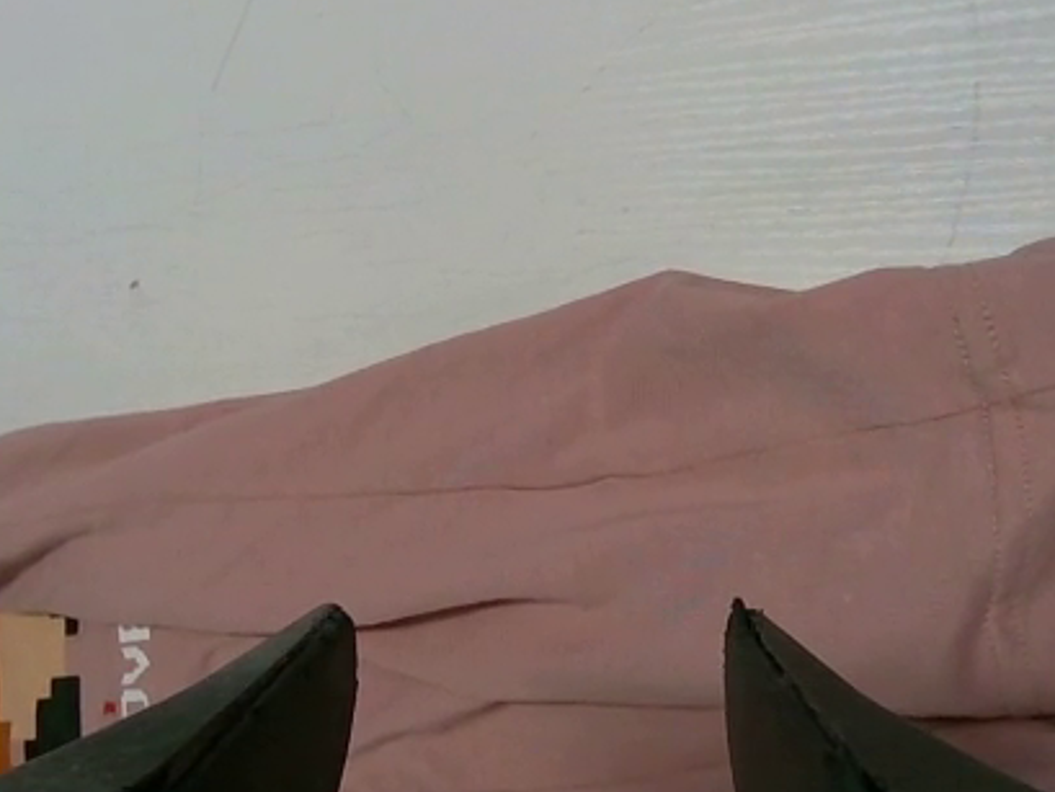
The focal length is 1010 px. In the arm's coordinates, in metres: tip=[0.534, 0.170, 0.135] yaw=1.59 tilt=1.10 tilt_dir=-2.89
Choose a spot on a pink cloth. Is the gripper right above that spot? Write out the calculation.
Pink cloth: pixel (932, 465)
Where the gripper would land: (744, 655)
Error right in the picture ≈ 0.049 m
Error up in the picture ≈ 0.039 m
Picture right, in the arm's axes = (cos(yaw), sin(yaw)) = (cos(1.59), sin(1.59)) = (-0.019, 1.000)
Picture up, in the arm's axes = (-sin(yaw), cos(yaw)) = (-1.000, -0.019)
Move = error right × picture right + error up × picture up = 0.049 × (-0.019, 1.000) + 0.039 × (-1.000, -0.019) = (-0.040, 0.048) m
New position = tip + move = (0.534, 0.170) + (-0.040, 0.048) = (0.494, 0.218) m
Distance to move = √((-0.040)² + 0.048²) = 0.062 m
Lined up (within 0.02 m)? 0.062 ≥ 0.02, so no
